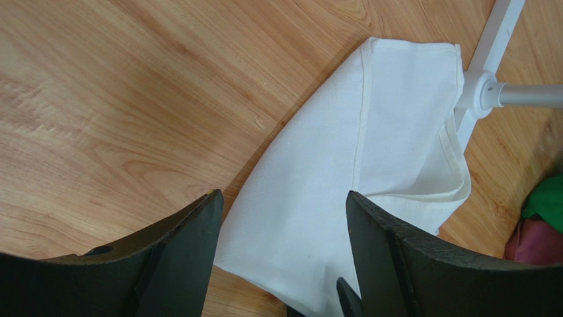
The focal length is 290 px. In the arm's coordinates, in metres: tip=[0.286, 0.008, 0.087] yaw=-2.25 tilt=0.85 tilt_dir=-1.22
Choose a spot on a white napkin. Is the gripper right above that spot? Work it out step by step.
White napkin: at (368, 142)
Going straight down, the gripper lands at: (229, 168)
Gap right in the image ≈ 0.144 m
Gap up in the image ≈ 0.014 m
Image right, in the arm's axes = (cos(yaw), sin(yaw)) = (cos(-2.25), sin(-2.25)) = (-0.628, -0.778)
Image up, in the arm's axes = (-sin(yaw), cos(yaw)) = (0.778, -0.628)
Move = gap right * image right + gap up * image up = 0.144 * (-0.628, -0.778) + 0.014 * (0.778, -0.628) = (-0.080, -0.121) m
Goal = tip + move = (0.286, 0.008) + (-0.080, -0.121) = (0.206, -0.113) m
Length of the move = sqrt((-0.080)^2 + (-0.121)^2) = 0.145 m
Lined up (within 0.02 m)? 0.145 >= 0.02, so no
